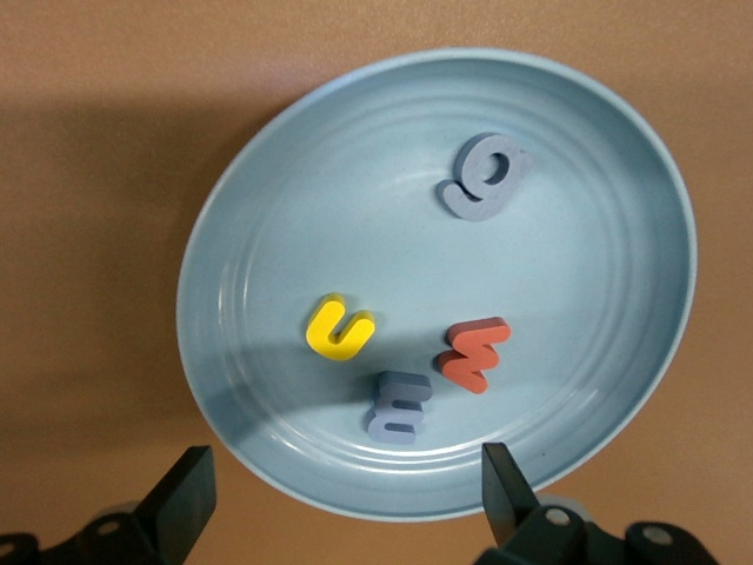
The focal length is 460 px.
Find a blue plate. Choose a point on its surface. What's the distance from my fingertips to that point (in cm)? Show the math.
Where the fingertips would meet: pixel (348, 450), depth ~ 16.4 cm
Blue plate: pixel (612, 153), depth ~ 16.4 cm
Forward = object depth - fingertip depth = 16.4 - 16.4 = 0.0 cm
Right of the fingertips ~ 9.6 cm
Down from the fingertips ~ -10.7 cm
Distance = sqrt(forward**2 + right**2 + down**2) = sqrt(0.0**2 + 9.6**2 + (-10.7)**2) = 14.4 cm
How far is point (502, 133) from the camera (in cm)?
16.3
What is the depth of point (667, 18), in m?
0.16
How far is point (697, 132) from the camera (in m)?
0.18
